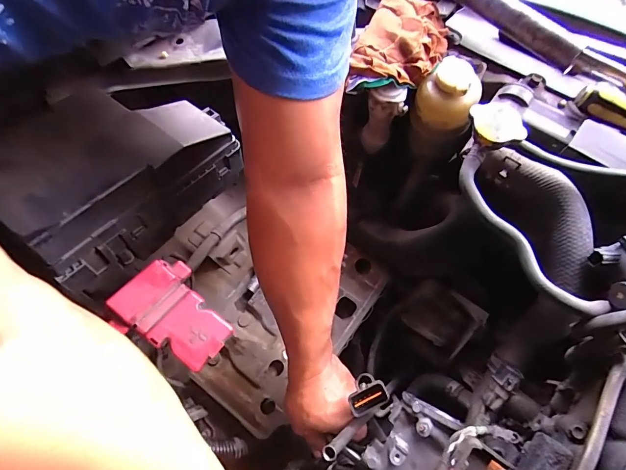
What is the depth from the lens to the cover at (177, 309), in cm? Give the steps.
Opposite edges: (138, 273), (214, 356)
Actual span across the view ~ 10.3 cm
Apparent span = sqrt((214 - 138)**2 + (356 - 273)**2) = 113 px
Focal length ~ 360 px
Distance = focal length * actual span / apparent span = 360 * 10.3 / 113 = 32.8 cm
